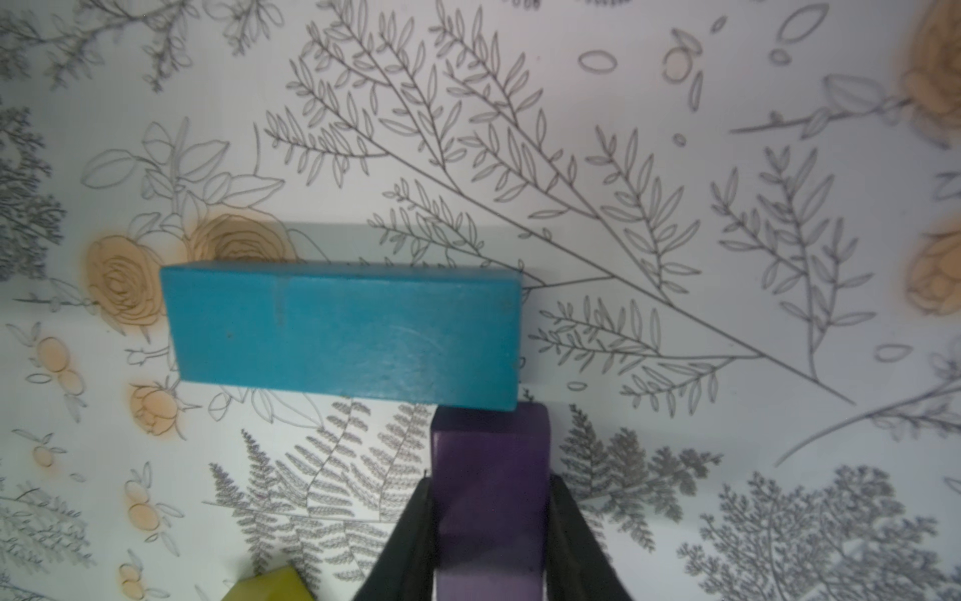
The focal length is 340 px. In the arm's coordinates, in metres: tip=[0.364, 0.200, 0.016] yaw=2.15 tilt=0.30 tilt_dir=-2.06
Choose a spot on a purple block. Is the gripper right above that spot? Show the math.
Purple block: pixel (488, 447)
Spot straight below the gripper: (487, 494)
Offset right in the picture: about 0.001 m
Offset up in the picture: about 0.022 m
Picture right, in the arm's axes = (cos(yaw), sin(yaw)) = (cos(2.15), sin(2.15)) = (-0.547, 0.837)
Picture up, in the arm's axes = (-sin(yaw), cos(yaw)) = (-0.837, -0.547)
Move = offset right * picture right + offset up * picture up = 0.001 * (-0.547, 0.837) + 0.022 * (-0.837, -0.547) = (-0.019, -0.011) m
Target = tip + move = (0.364, 0.200) + (-0.019, -0.011) = (0.345, 0.189) m
Distance to move = sqrt((-0.019)^2 + (-0.011)^2) = 0.022 m
Lined up (within 0.02 m)? 0.022 >= 0.02, so no
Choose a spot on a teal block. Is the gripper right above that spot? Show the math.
Teal block: pixel (412, 334)
Spot straight below the gripper: (487, 494)
Offset right in the picture: about -0.016 m
Offset up in the picture: about 0.046 m
Picture right, in the arm's axes = (cos(yaw), sin(yaw)) = (cos(2.15), sin(2.15)) = (-0.547, 0.837)
Picture up, in the arm's axes = (-sin(yaw), cos(yaw)) = (-0.837, -0.547)
Move = offset right * picture right + offset up * picture up = -0.016 * (-0.547, 0.837) + 0.046 * (-0.837, -0.547) = (-0.030, -0.039) m
Target = tip + move = (0.364, 0.200) + (-0.030, -0.039) = (0.334, 0.161) m
Distance to move = sqrt((-0.030)^2 + (-0.039)^2) = 0.049 m
Lined up (within 0.02 m)? 0.049 >= 0.02, so no
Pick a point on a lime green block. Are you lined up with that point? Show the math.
Lime green block: pixel (278, 581)
Spot straight below the gripper: (487, 494)
Offset right in the picture: about -0.072 m
Offset up in the picture: about -0.040 m
Picture right, in the arm's axes = (cos(yaw), sin(yaw)) = (cos(2.15), sin(2.15)) = (-0.547, 0.837)
Picture up, in the arm's axes = (-sin(yaw), cos(yaw)) = (-0.837, -0.547)
Move = offset right * picture right + offset up * picture up = -0.072 * (-0.547, 0.837) + (-0.040) * (-0.837, -0.547) = (0.073, -0.038) m
Target = tip + move = (0.364, 0.200) + (0.073, -0.038) = (0.437, 0.162) m
Distance to move = sqrt(0.073^2 + (-0.038)^2) = 0.082 m
Lined up (within 0.02 m)? 0.082 >= 0.02, so no
